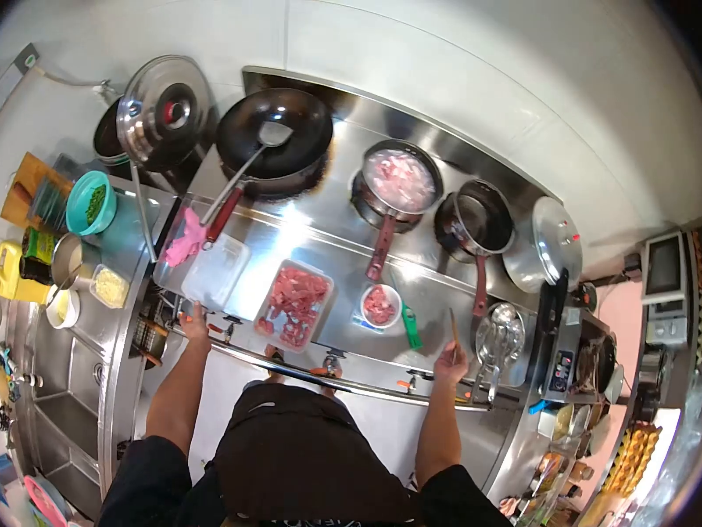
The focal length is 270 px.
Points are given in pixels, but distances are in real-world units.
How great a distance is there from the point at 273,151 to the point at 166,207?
37.5cm

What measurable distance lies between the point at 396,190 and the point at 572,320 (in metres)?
0.846

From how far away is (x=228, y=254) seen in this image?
702mm

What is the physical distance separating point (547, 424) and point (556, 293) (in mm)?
572

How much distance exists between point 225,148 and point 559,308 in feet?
3.681

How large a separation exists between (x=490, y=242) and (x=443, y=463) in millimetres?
685

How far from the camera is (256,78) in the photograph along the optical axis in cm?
69.9

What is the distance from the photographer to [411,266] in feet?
2.640

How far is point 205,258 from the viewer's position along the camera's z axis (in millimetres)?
684

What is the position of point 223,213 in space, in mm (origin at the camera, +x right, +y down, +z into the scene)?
(-282, -114, 546)

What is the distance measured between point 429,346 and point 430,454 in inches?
15.80

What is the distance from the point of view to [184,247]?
66.7cm

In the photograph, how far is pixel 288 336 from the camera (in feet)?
2.269

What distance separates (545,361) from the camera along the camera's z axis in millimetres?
805

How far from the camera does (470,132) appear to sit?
768 millimetres

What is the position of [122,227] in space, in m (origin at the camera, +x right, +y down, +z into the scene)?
(-0.726, -0.124, 0.623)

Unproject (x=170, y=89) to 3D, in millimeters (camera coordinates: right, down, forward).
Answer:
(-535, -543, 554)

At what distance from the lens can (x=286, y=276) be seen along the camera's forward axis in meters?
0.665
